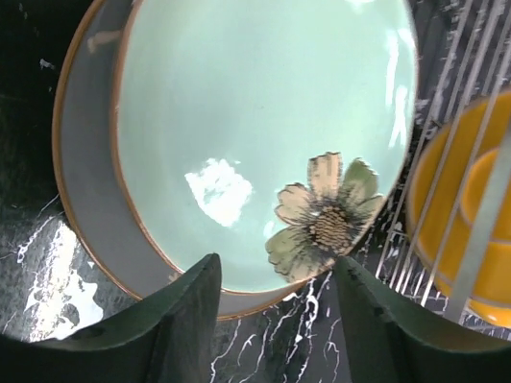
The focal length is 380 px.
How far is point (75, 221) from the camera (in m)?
0.161
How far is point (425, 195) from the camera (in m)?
0.324
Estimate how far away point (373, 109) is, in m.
0.242
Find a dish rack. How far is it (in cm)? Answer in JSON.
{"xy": [497, 33], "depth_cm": 43.3}
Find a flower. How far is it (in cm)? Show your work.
Location: (328, 216)
Endpoints: (274, 265), (366, 165)
Size in pixels = √((366 - 274)² + (265 - 165)²) = 136 px
Physical size ≈ 9.6 cm
Depth = focal length · physical size / size in pixels = 380 · 9.6 / 136 = 26.8 cm
